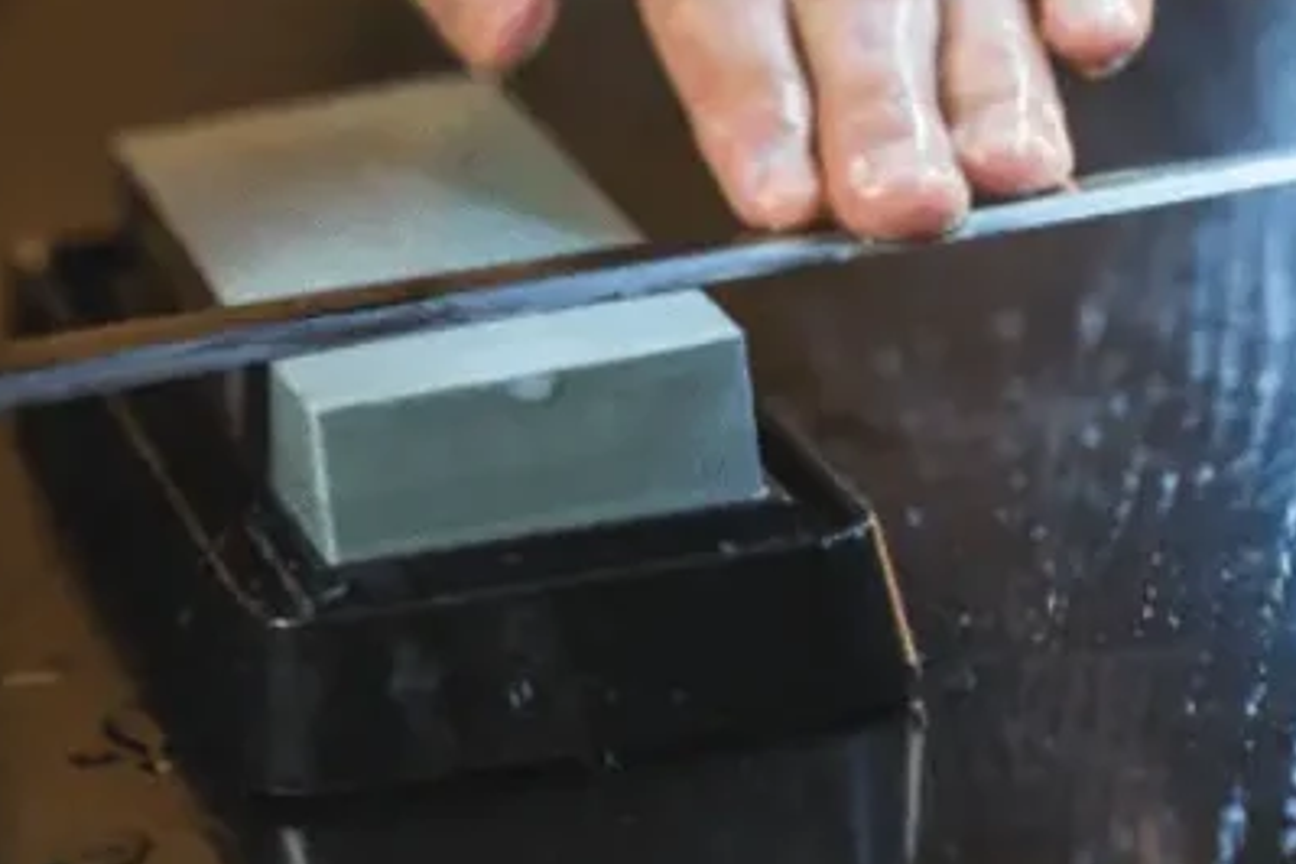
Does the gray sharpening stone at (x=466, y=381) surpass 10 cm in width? no
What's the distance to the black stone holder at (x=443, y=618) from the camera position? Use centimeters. 73.0
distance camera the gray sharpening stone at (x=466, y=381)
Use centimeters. 73.8
